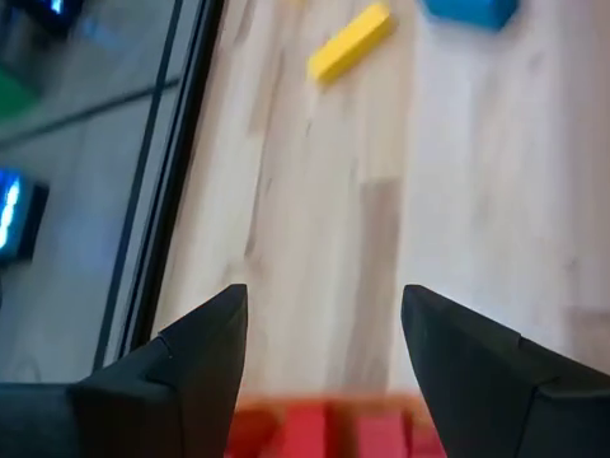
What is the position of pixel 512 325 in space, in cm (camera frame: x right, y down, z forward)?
(11.4, 5.3, 22.9)

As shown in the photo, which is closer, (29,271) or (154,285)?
(154,285)

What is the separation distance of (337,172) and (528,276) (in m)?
0.150

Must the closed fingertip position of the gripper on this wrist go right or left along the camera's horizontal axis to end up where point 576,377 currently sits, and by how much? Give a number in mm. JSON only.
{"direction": "right", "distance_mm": 34}

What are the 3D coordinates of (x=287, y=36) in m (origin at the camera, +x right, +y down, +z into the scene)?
(-0.017, -0.186, 0.397)

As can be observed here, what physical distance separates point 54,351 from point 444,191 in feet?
7.301

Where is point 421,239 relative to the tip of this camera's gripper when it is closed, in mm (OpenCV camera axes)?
(69, -13, 161)

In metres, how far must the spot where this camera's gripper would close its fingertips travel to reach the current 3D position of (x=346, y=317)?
0.178

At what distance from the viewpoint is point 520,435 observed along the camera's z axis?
2.42 inches

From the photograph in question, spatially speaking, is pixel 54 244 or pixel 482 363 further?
pixel 54 244

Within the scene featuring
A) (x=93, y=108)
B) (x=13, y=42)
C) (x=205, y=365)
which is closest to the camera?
(x=205, y=365)

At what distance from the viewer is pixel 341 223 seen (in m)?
0.305

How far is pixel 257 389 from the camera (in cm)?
30.1

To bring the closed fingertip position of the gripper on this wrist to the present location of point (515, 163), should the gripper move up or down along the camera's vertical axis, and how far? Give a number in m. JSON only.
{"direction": "up", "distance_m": 0.060}

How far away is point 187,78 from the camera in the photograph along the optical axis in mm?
435

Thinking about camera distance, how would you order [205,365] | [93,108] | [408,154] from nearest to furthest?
1. [205,365]
2. [408,154]
3. [93,108]

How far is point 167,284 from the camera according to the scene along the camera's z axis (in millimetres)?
385

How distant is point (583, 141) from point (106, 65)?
281.0 cm

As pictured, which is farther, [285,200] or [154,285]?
[154,285]

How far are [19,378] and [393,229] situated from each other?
2.455m

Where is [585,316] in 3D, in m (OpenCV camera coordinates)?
(0.143, 0.045, 0.213)

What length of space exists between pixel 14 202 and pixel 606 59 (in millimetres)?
2990

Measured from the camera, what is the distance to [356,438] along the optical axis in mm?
241

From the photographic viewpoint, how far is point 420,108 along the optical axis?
0.981ft

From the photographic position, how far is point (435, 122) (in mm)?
289

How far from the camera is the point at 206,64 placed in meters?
0.446

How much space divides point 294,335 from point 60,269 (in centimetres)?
224.8
